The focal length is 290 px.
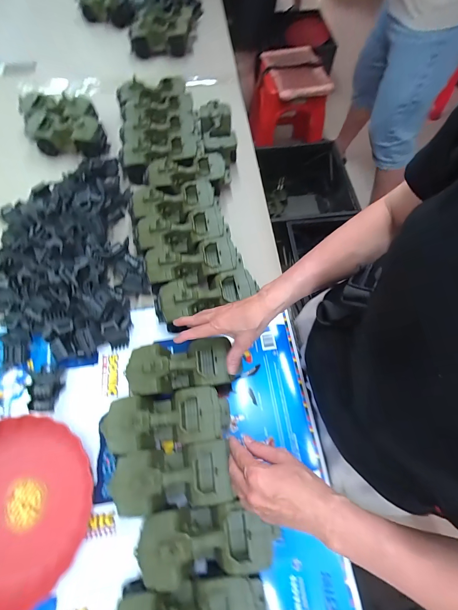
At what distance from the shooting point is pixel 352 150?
63.03 inches

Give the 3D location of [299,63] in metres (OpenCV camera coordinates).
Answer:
(0.298, -1.025, 1.230)

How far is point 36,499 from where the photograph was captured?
0.45 metres

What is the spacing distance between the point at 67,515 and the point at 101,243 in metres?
0.46

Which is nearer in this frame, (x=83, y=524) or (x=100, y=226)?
(x=83, y=524)

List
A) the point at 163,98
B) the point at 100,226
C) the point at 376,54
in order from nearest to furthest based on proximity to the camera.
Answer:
1. the point at 100,226
2. the point at 163,98
3. the point at 376,54

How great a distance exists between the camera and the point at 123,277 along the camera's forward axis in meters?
0.59

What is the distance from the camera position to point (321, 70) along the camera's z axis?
120.5cm

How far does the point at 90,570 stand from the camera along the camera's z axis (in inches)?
16.11

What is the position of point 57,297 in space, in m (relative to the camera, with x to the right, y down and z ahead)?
(-0.310, -0.013, 0.526)

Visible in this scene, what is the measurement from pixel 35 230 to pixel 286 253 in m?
0.93

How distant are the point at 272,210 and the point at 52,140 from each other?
1001 millimetres

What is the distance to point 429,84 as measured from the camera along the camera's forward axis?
94.0 cm

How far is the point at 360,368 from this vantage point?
30.0 centimetres

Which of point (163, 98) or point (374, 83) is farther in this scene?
point (374, 83)

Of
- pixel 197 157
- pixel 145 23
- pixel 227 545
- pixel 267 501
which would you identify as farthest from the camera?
pixel 145 23

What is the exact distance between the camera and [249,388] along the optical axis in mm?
518

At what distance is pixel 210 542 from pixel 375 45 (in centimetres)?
155.5

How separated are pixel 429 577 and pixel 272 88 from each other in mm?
1485

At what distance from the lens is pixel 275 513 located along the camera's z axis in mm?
300

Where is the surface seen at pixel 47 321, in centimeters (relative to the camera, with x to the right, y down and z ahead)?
(-32.0, 3.0, 51.2)

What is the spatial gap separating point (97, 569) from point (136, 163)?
735 millimetres

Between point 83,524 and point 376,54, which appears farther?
point 376,54
